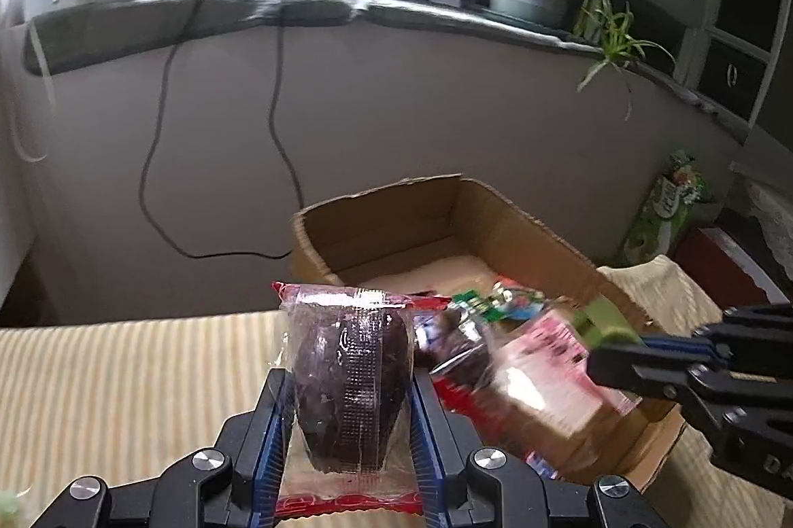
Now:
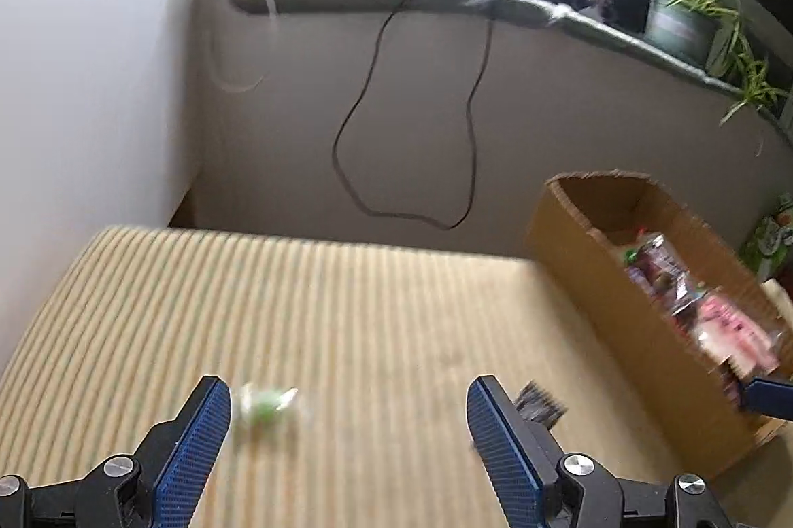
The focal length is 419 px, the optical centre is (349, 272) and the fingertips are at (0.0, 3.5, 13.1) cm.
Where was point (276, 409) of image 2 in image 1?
[12, 509]
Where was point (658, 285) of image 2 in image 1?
[438, 327]
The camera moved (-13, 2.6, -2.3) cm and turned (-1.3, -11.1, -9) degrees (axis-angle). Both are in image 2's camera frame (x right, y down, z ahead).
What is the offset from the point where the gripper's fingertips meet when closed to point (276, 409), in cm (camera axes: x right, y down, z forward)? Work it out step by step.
Same point in image 1: (12, 509)
Lens distortion: too large to triangulate
Depth by eye ≈ 20.2 cm
Right of the camera ≈ -3.7 cm
Down from the camera ≈ 7.0 cm
From the fingertips = (right, down, depth) − fingertips = (-3.7, 7.0, 20.2) − (0.0, 3.5, 13.1) = (-3.7, 3.5, 7.1) cm
Between the fingers? no
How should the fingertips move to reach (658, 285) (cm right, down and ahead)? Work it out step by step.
Same point in image 1: (438, 327)
Lens distortion: too large to triangulate
Depth by eye ≈ 24.0 cm
Right of the camera ≈ 22.2 cm
Down from the camera ≈ 0.9 cm
From the fingertips = (right, down, depth) − fingertips = (22.2, 0.9, 24.0) − (0.0, 3.5, 13.1) = (22.2, -2.6, 10.9) cm
Between the fingers? no
